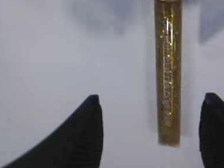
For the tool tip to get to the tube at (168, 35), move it 0.010 metres to the right, 0.015 metres up and 0.037 metres forward.
